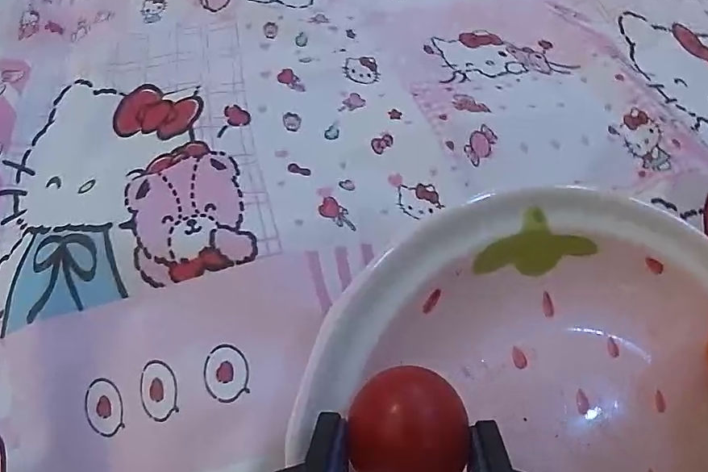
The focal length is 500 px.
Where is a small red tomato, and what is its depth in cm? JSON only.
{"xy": [406, 421], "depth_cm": 10.6}
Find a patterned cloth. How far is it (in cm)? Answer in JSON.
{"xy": [102, 184], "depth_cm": 16.0}
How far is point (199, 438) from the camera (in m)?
0.137
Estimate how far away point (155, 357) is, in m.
0.141
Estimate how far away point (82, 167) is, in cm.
16.8
